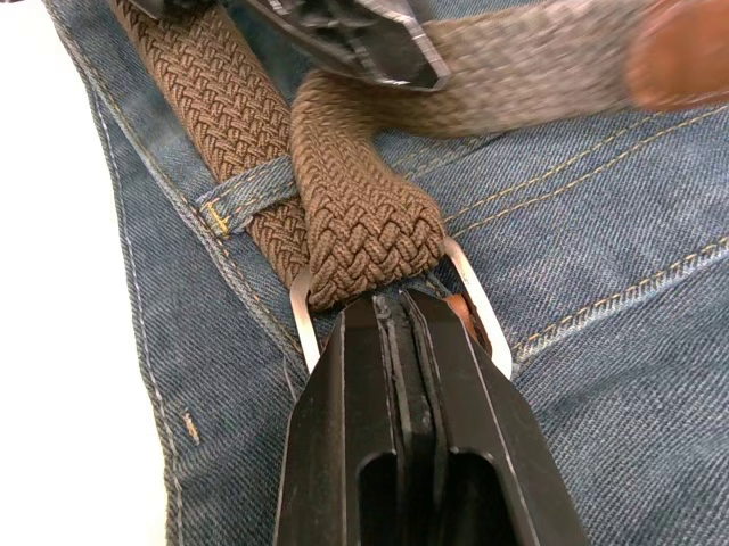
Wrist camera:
Looking through the camera, the spot at column 491, row 47 is about 9.8cm away.
The distance separating the spot at column 491, row 47 and the silver buckle at column 480, row 307 is roughly 5.7cm.
The braided belt at column 215, row 90 is at a depth of 11.9cm.
In this photo, of the spot at column 138, row 217 and the spot at column 580, row 455, the more distant one is the spot at column 138, row 217.
The camera sees the silver buckle at column 480, row 307 at a depth of 8.8cm.
